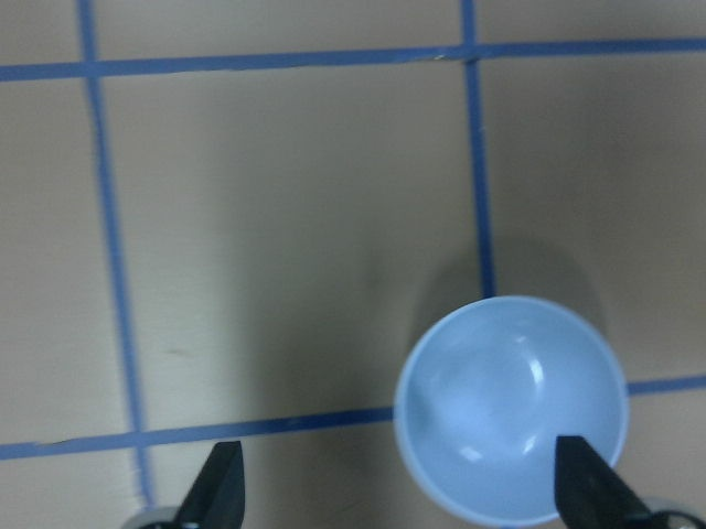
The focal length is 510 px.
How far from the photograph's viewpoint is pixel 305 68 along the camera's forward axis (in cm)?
32.4

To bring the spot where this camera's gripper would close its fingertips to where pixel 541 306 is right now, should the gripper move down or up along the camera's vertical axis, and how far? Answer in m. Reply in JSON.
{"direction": "up", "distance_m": 0.033}

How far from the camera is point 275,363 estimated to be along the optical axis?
12.78 inches

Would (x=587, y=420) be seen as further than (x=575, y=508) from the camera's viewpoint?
Yes

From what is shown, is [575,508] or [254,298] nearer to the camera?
[575,508]

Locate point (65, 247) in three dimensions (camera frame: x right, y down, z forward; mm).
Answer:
(-178, -12, 314)

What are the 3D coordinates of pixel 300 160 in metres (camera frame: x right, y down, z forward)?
(-0.035, -0.068, 0.325)

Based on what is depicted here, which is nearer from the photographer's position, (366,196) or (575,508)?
(575,508)

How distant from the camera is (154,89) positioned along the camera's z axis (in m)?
0.317

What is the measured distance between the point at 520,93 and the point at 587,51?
5.5cm

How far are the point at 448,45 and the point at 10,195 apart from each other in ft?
0.950

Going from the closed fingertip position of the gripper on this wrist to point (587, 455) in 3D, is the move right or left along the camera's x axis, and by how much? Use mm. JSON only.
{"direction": "right", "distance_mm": 47}

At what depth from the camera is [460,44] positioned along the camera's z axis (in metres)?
0.333

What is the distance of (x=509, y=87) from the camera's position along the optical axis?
1.100 ft

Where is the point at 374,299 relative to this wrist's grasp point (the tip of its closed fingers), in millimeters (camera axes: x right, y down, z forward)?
(0, -36, 169)

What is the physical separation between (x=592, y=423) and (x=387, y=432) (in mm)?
129

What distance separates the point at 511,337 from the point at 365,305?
97mm

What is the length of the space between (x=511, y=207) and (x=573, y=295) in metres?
0.072

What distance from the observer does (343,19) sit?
327 mm

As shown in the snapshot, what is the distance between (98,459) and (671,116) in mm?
435

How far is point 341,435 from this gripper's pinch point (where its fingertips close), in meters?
0.177

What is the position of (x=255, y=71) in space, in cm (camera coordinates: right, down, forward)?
(-6.3, -12.3, 32.2)

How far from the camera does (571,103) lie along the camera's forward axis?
0.339 m

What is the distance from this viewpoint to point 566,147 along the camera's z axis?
1.113ft

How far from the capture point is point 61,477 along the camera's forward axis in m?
0.315
